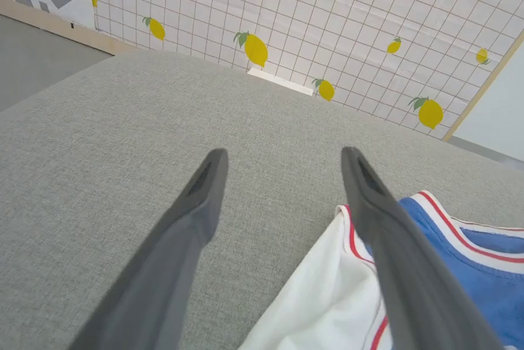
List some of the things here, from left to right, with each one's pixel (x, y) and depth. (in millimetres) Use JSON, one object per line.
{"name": "lemon print panel", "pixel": [156, 28], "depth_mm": 939}
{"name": "lemon print panel", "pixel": [256, 51], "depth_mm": 913}
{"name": "lemon print panel", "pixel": [325, 88], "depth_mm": 933}
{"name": "lemon print panel", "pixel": [430, 113], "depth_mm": 905}

